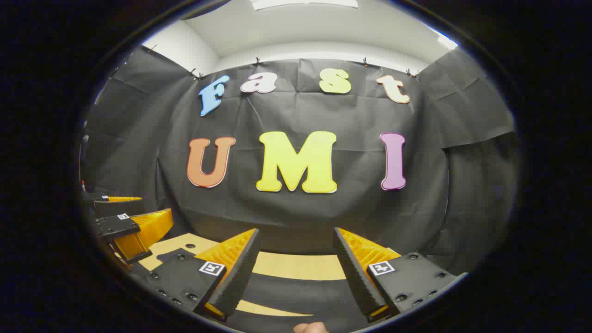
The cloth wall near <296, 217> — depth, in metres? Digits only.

0.618

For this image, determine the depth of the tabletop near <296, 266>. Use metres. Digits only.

0.489

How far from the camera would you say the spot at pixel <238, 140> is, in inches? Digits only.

27.1

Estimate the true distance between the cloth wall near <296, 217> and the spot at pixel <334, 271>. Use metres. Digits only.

0.316

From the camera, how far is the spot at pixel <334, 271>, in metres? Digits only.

0.426

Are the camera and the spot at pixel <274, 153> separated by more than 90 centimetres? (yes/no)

no

